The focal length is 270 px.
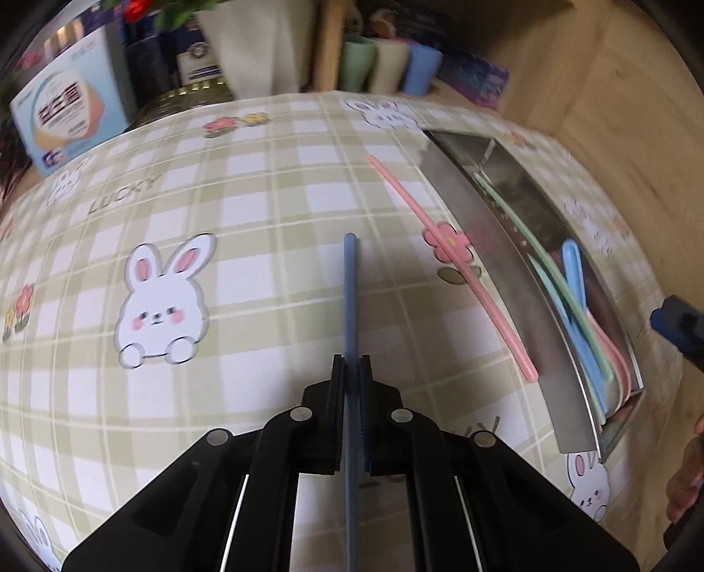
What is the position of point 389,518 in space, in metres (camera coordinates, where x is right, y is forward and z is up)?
(0.020, 0.100, -0.113)

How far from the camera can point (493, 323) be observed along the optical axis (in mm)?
161

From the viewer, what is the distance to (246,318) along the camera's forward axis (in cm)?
14.3

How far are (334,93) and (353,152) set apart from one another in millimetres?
172

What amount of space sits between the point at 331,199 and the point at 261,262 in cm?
7.4

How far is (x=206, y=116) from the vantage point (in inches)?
10.10

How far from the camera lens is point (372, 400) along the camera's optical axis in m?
0.089

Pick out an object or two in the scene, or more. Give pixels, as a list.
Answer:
- light-blue box [66,115]

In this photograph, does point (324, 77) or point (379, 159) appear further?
point (324, 77)

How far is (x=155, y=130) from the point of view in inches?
9.47

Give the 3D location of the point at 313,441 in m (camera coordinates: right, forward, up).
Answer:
(-0.011, 0.071, -0.044)

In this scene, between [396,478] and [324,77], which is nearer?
[396,478]

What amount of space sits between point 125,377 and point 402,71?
54.3 cm

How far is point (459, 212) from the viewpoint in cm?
19.5

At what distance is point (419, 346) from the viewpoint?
0.148 m

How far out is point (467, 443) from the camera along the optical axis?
66 millimetres

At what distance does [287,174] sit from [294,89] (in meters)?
0.249
